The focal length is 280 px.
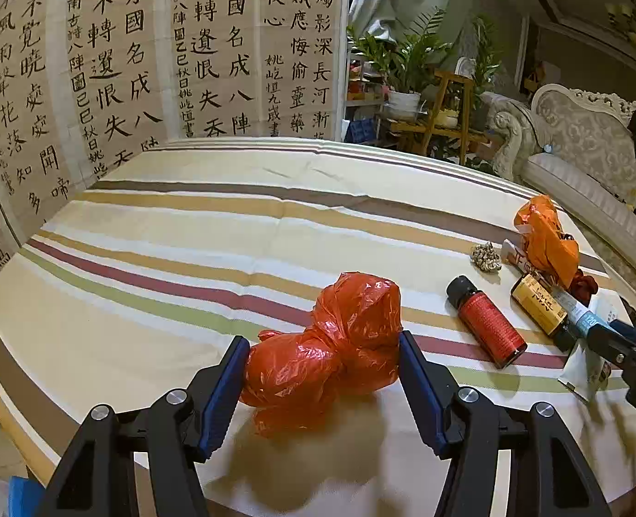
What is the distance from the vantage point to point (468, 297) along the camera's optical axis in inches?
6.68

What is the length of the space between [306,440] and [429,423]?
0.075 metres

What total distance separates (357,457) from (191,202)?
0.917 ft

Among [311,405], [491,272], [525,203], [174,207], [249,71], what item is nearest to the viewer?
[311,405]

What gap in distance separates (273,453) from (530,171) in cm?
172.8

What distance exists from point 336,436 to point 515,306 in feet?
0.560

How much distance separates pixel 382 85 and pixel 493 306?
1.379 m

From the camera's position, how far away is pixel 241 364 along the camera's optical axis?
9.9 centimetres

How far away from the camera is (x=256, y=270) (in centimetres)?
20.5

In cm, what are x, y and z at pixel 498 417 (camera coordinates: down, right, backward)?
(4.4, 5.1, -5.8)

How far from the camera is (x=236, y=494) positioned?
0.093m

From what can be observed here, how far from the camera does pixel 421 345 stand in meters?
0.161

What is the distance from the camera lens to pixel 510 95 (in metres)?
2.660

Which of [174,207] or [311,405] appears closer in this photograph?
[311,405]

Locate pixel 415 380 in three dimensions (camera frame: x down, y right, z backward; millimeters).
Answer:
(41, 33, -86)

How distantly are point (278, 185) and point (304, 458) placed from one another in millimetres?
269

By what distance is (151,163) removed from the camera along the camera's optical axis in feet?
1.285

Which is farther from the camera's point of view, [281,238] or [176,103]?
[176,103]

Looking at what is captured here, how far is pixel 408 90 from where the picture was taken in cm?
107.9

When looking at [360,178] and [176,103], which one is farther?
[176,103]

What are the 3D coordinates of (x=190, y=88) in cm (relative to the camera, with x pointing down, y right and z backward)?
(-50.6, -37.6, -66.1)

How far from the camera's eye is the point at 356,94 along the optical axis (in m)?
1.213

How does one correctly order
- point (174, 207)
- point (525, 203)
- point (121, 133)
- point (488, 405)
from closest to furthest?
point (488, 405), point (174, 207), point (525, 203), point (121, 133)
